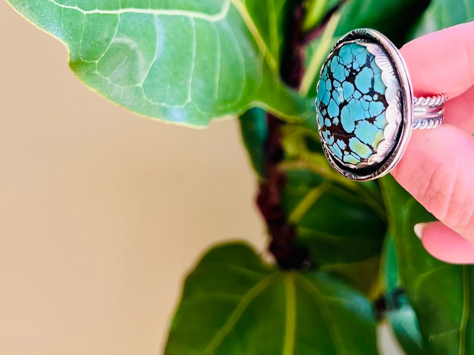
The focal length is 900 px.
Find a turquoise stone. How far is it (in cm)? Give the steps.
Pixel: (352, 104)
Edges: (351, 42), (354, 165)
Apparent size = sqrt((354 - 351)^2 + (165 - 42)^2) = 123 px
True size: about 2.4 cm
Distance = focal length * true size / apparent size = 900 * 2.4 / 123 = 17.6 cm
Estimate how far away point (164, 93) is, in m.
0.181
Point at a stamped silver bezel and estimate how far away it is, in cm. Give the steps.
Pixel: (392, 98)
Edges: (378, 178), (382, 34)
Apparent size = sqrt((382 - 378)^2 + (178 - 34)^2) = 144 px
True size: about 2.7 cm
Distance = focal length * true size / apparent size = 900 * 2.7 / 144 = 16.9 cm
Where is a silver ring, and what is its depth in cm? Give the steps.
Pixel: (369, 106)
Edges: (364, 30), (373, 179)
Apparent size = sqrt((373 - 364)^2 + (179 - 30)^2) = 149 px
True size: about 2.8 cm
Distance = focal length * true size / apparent size = 900 * 2.8 / 149 = 16.9 cm
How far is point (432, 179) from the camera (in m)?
0.177
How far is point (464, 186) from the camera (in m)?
0.174
